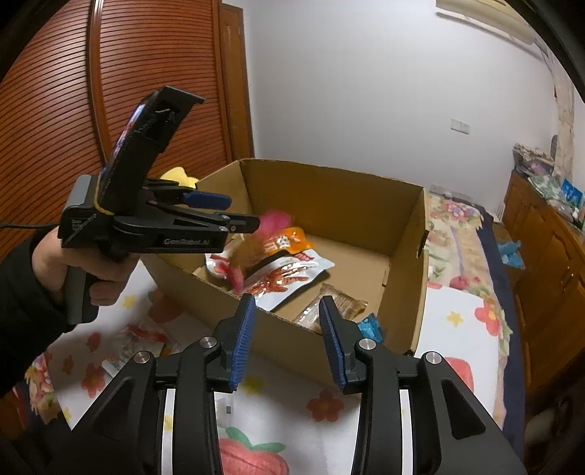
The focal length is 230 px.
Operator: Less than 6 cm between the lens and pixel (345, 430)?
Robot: No
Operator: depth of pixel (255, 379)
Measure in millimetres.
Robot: 201 mm
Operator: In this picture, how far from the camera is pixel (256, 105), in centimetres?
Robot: 193.4 cm
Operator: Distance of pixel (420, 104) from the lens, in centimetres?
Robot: 128.1 cm
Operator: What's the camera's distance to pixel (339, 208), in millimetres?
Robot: 331 mm
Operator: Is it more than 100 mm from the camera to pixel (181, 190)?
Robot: Yes
